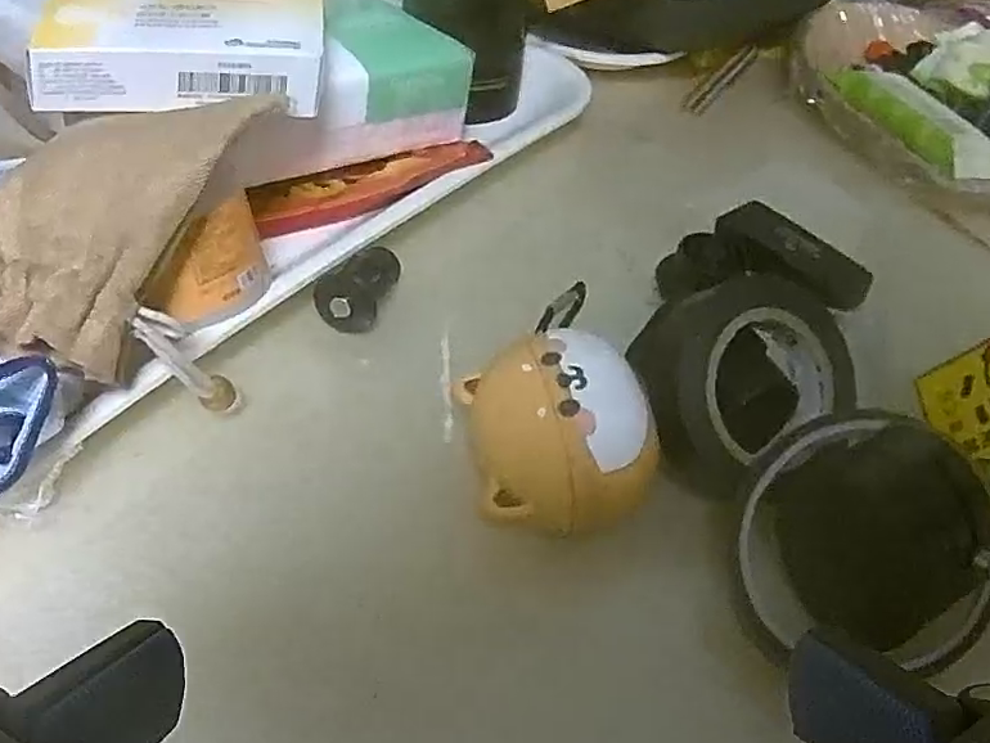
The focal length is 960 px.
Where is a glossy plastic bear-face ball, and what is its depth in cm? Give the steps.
Location: (562, 432)
Edge pixels: (501, 351), (610, 525)
Size in the image = sqrt((610 - 501)^2 + (525 - 351)^2) = 205 px
Actual size ≈ 6.4 cm
Depth = focal length * actual size / size in the image = 960 * 6.4 / 205 = 30.0 cm
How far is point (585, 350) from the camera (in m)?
0.29
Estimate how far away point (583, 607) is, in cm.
28.2
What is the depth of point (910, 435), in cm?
26.5
